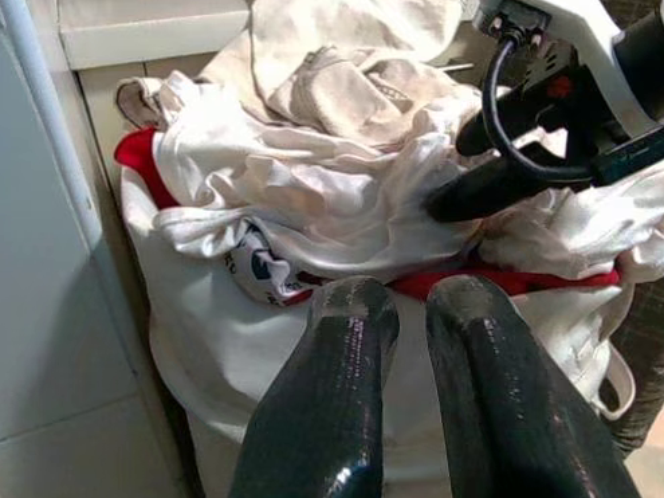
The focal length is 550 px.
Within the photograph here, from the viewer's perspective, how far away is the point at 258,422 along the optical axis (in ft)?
0.217

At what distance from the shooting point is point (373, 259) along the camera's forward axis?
31.7cm

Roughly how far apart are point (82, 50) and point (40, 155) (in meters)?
0.245

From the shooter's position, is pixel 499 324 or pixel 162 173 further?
pixel 162 173

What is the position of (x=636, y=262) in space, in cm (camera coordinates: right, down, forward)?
(19.2, 0.8, 33.3)

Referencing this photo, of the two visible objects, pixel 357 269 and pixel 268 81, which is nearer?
pixel 357 269

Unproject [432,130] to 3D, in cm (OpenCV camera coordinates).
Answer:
(5.7, -6.6, 30.5)

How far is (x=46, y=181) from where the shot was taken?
32.8 cm

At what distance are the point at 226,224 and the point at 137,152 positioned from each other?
11.0cm

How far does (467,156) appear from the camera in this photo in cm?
29.9

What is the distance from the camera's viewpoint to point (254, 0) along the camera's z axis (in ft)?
1.708

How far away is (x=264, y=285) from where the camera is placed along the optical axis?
320 millimetres

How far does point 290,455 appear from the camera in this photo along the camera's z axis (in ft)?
0.192

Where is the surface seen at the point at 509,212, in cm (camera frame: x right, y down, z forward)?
(10.1, -2.1, 30.6)

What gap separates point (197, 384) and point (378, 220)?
0.155 meters

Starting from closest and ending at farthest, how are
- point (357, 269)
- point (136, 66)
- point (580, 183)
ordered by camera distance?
point (580, 183) → point (357, 269) → point (136, 66)

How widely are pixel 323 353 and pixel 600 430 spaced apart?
0.034 meters

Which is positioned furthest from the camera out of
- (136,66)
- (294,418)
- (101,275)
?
(136,66)

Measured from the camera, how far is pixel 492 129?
0.215 meters

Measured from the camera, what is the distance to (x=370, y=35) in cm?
50.7

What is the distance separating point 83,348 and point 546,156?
13.47 inches

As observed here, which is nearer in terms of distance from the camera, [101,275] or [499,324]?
[499,324]

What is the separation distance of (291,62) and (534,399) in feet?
1.456
